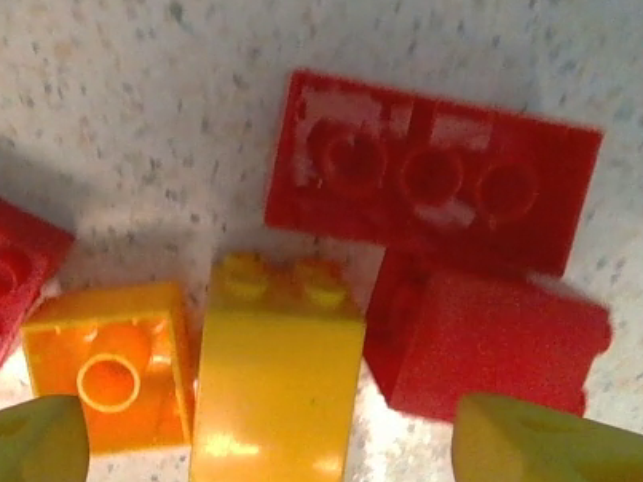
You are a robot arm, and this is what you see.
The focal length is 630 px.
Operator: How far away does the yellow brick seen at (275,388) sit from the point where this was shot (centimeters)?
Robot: That's 12.5 cm.
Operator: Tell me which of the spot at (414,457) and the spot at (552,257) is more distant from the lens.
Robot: It would be the spot at (414,457).
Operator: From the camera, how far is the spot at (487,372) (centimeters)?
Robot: Around 13.0 cm.
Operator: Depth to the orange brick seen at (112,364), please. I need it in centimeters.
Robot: It's 13.4 cm away.
